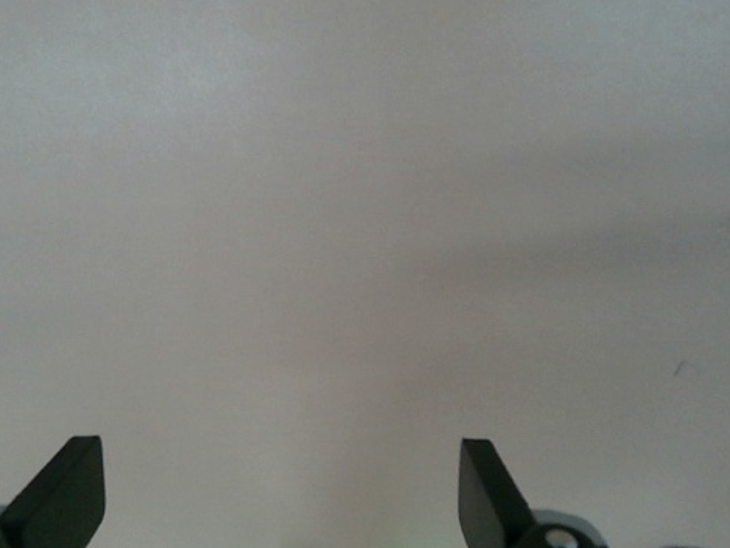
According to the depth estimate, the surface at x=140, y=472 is six hundred sixty-five millimetres from the camera.
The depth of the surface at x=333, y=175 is five hundred seventy-six millimetres.
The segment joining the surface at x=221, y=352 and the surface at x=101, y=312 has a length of one hundred thirty-two millimetres.
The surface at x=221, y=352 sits six hundred twenty-six millimetres from the camera.
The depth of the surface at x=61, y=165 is five hundred sixty-nine millimetres.
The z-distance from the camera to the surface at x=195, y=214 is five hundred eighty-five millimetres.
